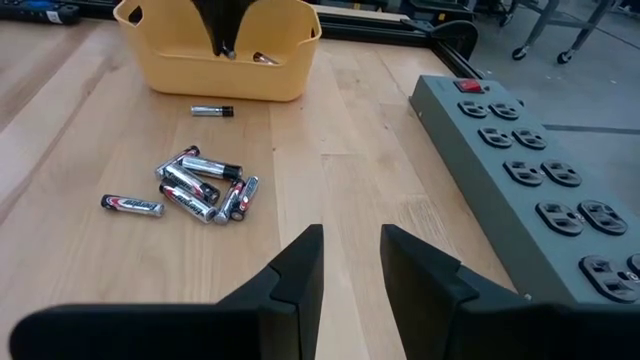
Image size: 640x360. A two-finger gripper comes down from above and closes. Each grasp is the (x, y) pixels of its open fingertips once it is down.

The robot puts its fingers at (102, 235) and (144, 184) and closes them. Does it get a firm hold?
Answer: Yes

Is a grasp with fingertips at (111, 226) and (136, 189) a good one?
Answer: Yes

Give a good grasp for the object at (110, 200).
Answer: [[123, 225], [143, 193]]

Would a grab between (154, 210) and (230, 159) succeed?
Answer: No

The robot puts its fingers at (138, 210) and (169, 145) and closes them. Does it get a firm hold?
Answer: No

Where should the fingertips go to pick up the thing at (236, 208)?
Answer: [[177, 228], [245, 163]]

